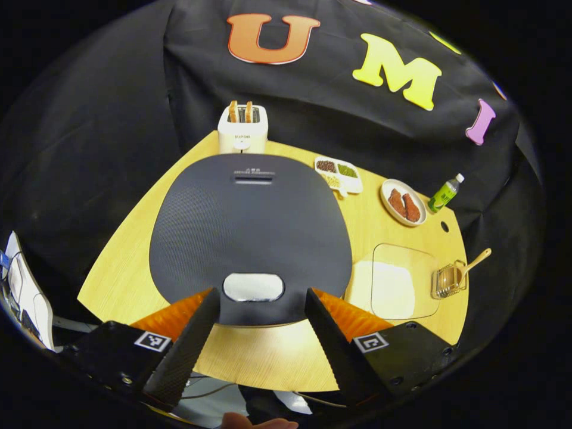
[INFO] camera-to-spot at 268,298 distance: 5.8 in
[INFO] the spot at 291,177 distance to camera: 8.9 in
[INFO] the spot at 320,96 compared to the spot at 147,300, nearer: the spot at 147,300
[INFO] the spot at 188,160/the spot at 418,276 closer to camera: the spot at 418,276
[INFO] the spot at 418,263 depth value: 15.1 in
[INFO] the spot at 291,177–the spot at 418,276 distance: 16.2 in
